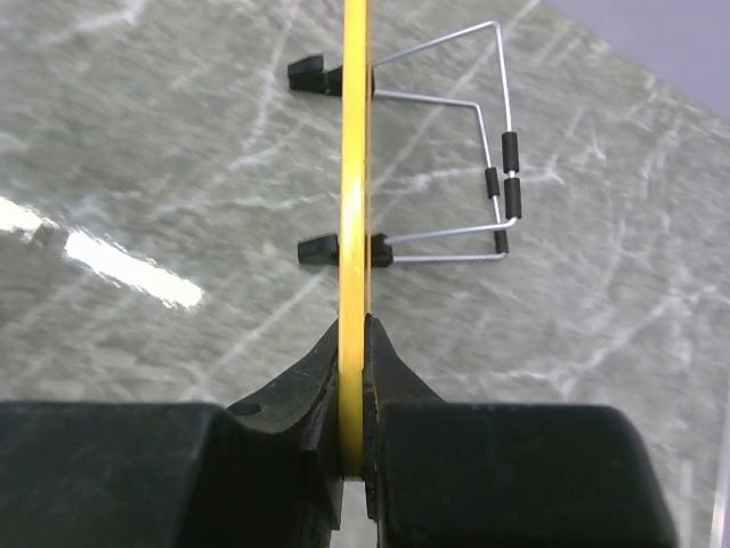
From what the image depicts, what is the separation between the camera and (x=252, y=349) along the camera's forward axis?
1.039 feet

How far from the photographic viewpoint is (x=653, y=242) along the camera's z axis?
450 mm

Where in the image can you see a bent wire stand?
(497, 171)

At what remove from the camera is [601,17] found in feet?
1.562

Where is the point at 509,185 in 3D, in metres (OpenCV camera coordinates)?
(0.086, -0.055, 0.283)

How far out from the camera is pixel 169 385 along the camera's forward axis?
296 mm

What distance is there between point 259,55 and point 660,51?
0.430m

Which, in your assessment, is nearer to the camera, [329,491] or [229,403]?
[329,491]

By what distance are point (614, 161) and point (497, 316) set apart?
8.80 inches

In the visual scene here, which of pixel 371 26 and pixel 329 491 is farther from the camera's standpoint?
pixel 371 26

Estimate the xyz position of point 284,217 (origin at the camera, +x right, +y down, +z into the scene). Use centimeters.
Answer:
(-6.9, -4.2, 34.5)

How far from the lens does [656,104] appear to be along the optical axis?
1.631 feet

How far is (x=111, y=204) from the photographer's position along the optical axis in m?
0.311

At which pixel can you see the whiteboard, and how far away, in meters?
[357,137], 0.121 meters

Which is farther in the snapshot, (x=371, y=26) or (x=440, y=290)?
(x=371, y=26)

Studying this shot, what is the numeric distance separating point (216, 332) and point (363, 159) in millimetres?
231

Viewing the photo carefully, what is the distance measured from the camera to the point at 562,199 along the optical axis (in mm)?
428

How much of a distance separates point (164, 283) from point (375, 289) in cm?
15.3

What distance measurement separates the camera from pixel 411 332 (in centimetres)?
35.4
